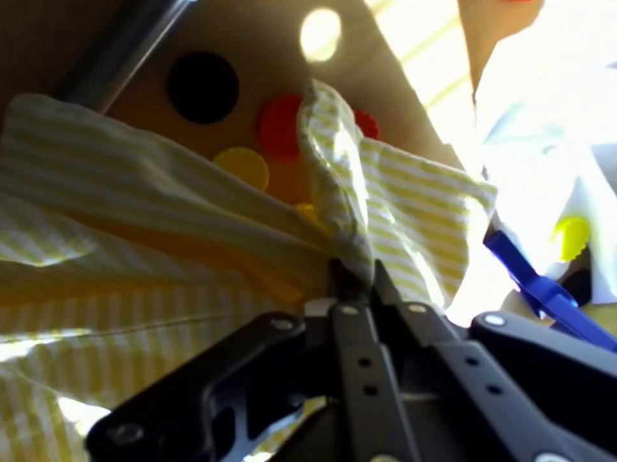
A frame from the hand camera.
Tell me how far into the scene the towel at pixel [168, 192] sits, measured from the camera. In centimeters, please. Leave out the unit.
16.3
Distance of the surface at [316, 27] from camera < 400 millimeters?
Yep
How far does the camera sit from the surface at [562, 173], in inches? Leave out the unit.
11.8
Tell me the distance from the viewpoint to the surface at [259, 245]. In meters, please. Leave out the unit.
0.167
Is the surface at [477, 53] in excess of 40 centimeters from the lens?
Nope
